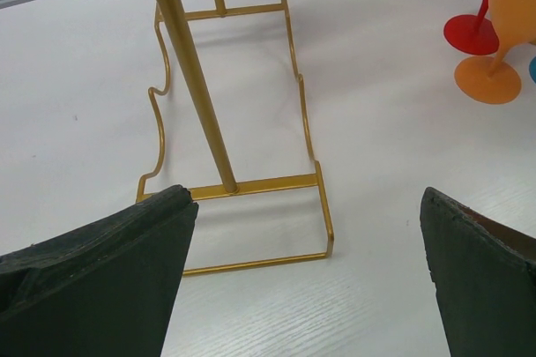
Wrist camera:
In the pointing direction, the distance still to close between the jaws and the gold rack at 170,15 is 7.3 cm.
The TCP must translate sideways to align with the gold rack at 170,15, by 6.2 cm to the left.
